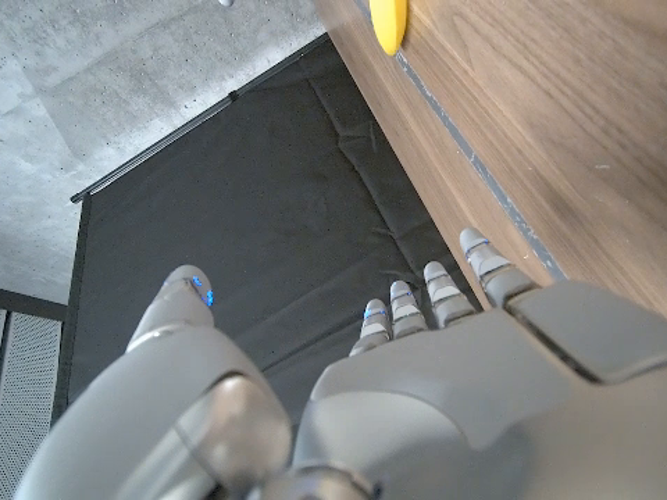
Estimate how far from the lens pixel column 443, row 92 is. (in centimetres) Round it.

~29 cm

How do pixel column 46, row 264 and pixel column 157, row 247 compare, which is closer to the camera?

Pixel column 157, row 247

How far does the camera sit from pixel column 407, row 274? (in centimetres) Round it.

~52 cm

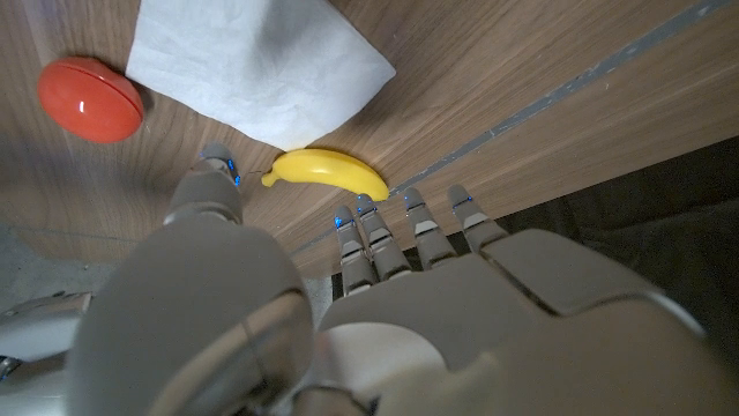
Estimate how far from the lens pixel column 74, row 26 is. (in centimetres) Round it.

~17 cm

How do pixel column 404, row 98 and pixel column 144, row 37 compare, which is closer to the camera?

Pixel column 144, row 37

How far does the camera sit from pixel column 87, row 250? (in centimetres) Round it.

~54 cm

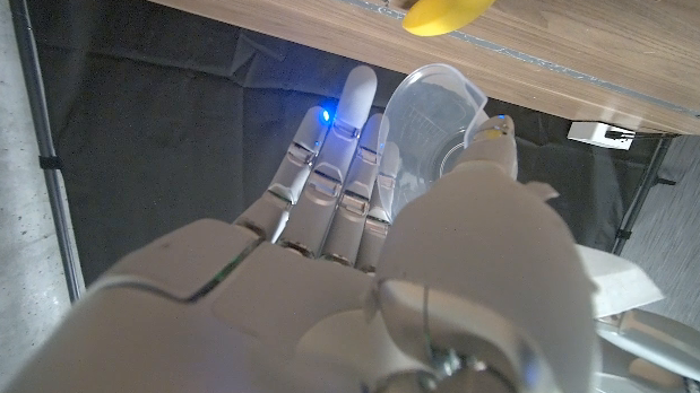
Estimate how far from the lens pixel column 147, row 146 is. (in centimetres) Round it.

~56 cm

How do pixel column 222, row 57 and pixel column 565, row 55 compare, which is closer to the camera?

Pixel column 565, row 55

How far does the camera sit from pixel column 606, row 29? (in centimetres) Round it.

~26 cm

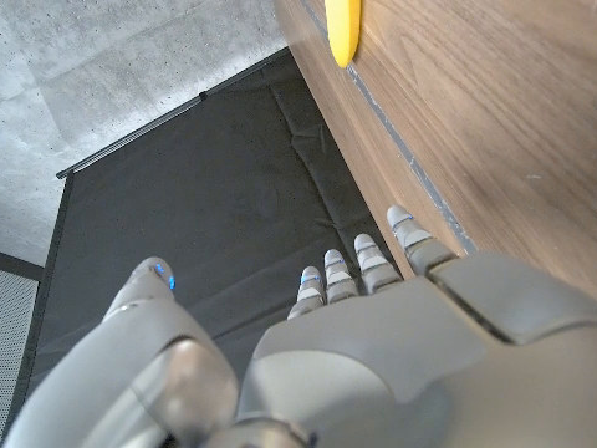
Estimate how far from the lens pixel column 57, row 117 is. (in centimetres) Round it.

~92 cm

How do pixel column 234, row 330 and pixel column 514, row 192 compare, which is closer to the camera?

Pixel column 514, row 192

How far does the camera sit from pixel column 61, row 300? (in centimetres) Round it.

~69 cm

